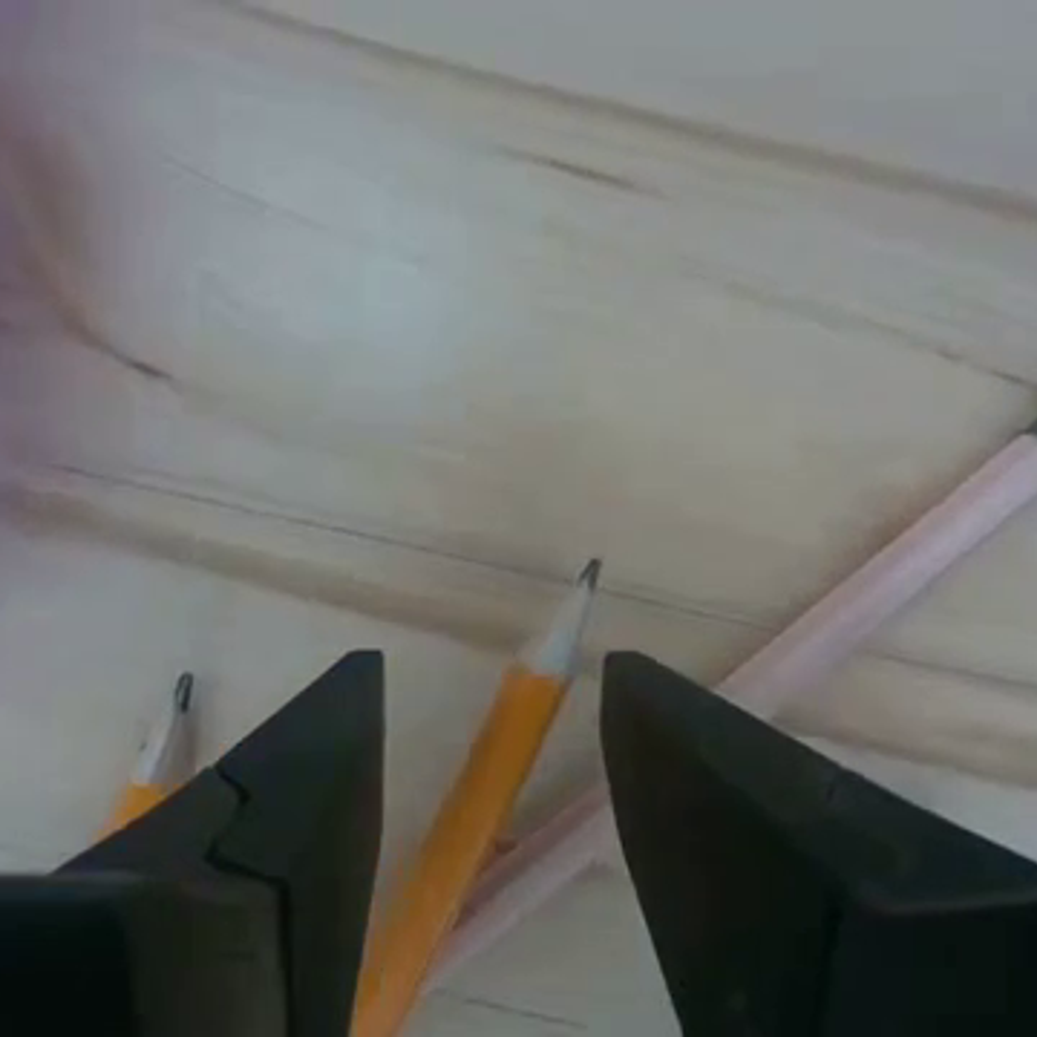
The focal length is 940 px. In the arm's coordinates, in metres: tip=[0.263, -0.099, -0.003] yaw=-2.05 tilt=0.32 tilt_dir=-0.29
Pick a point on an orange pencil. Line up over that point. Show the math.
Orange pencil: pixel (476, 793)
Where the gripper would land: (495, 657)
Offset right in the image ≈ -0.002 m
Offset up in the image ≈ -0.017 m
Image right, in the arm's axes = (cos(yaw), sin(yaw)) = (cos(-2.05), sin(-2.05)) = (-0.461, -0.887)
Image up, in the arm's axes = (-sin(yaw), cos(yaw)) = (0.887, -0.461)
Move = offset right × image right + offset up × image up = -0.002 × (-0.461, -0.887) + (-0.017) × (0.887, -0.461) = (-0.014, 0.010) m
Target = tip + move = (0.263, -0.099) + (-0.014, 0.010) = (0.249, -0.089) m
Length of the move = √((-0.014)² + 0.010²) = 0.017 m
Lined up before the move (within 0.02 m)? 0.017 < 0.02, so yes
